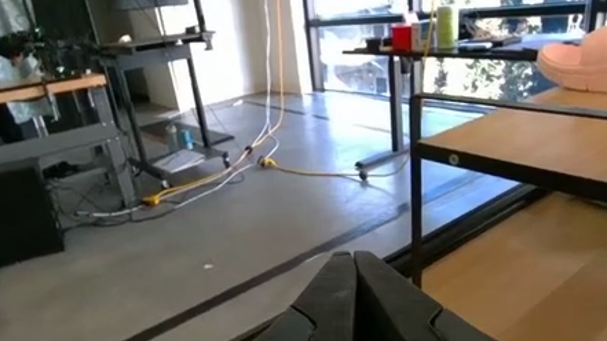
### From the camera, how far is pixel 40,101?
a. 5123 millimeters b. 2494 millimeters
b. 2494 millimeters

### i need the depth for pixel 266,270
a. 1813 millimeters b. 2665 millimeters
a. 1813 millimeters

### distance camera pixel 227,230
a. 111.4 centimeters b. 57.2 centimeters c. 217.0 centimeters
c. 217.0 centimeters

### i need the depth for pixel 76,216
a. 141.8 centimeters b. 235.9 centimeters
b. 235.9 centimeters

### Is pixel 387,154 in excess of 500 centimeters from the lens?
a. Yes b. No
b. No

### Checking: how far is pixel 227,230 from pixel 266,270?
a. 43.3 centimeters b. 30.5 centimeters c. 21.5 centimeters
a. 43.3 centimeters

